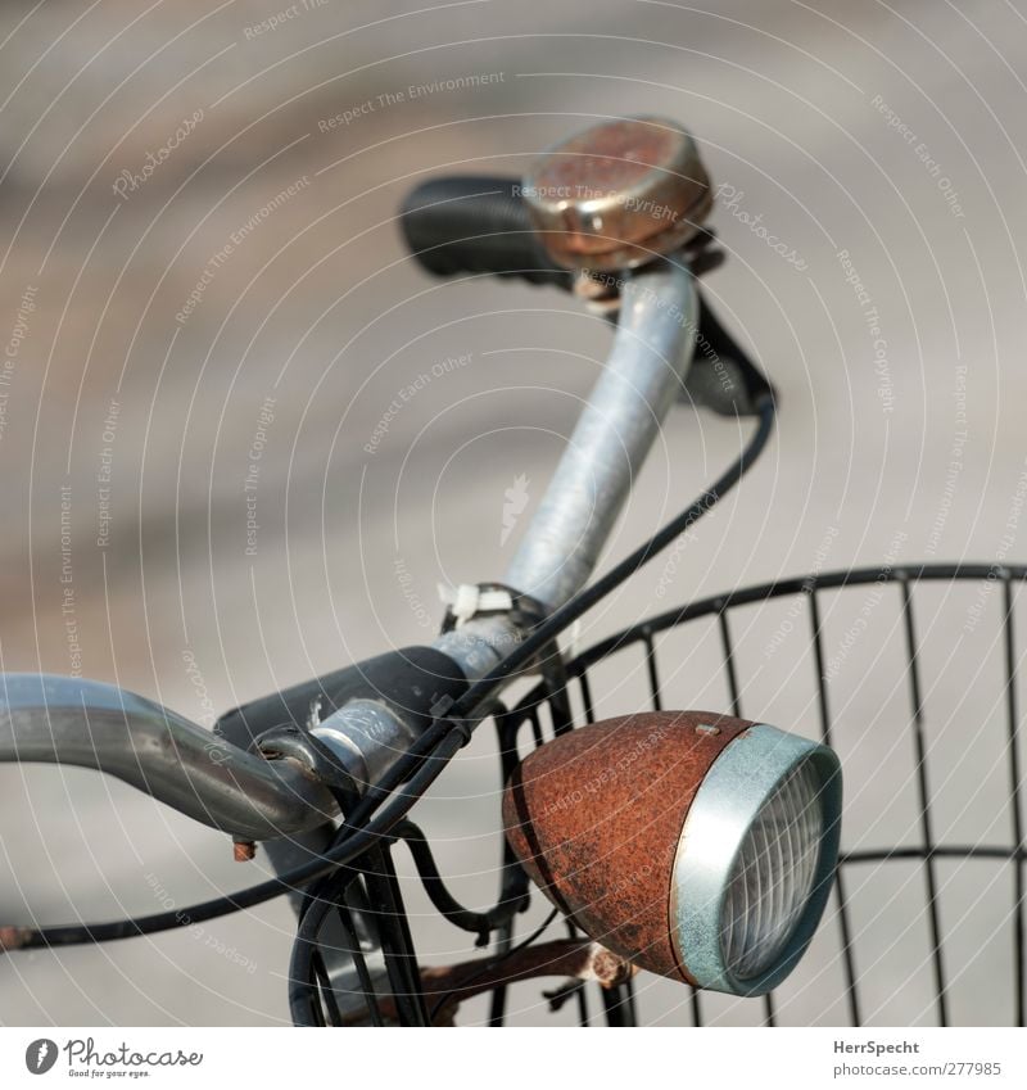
Under 2m from the camera, the bicycle bell located at <618, 194>? Yes or no?
Answer: yes
In the actual world, the rusty headlight housing located at <683, 842> is how far from the white zip tie located at <473, 601>?
Answer: ~0.118m
Distance of the rusty headlight housing from the lens?
Answer: ~0.602m
Give me the range from the camera to the black handlebar grip.
Answer: ~0.853m
Along the viewing direction, how far away is the spot at <668, 292>?
Answer: ~0.780m
Which is nearer to the camera, would you say: the spot at <334, 704> or the spot at <580, 213>?
Answer: the spot at <334, 704>
Can you tell how far the headlight lens is from the camera?
Answer: ~0.625m
For this image, determine the depth of the white zip tie.
Answer: ~0.681m
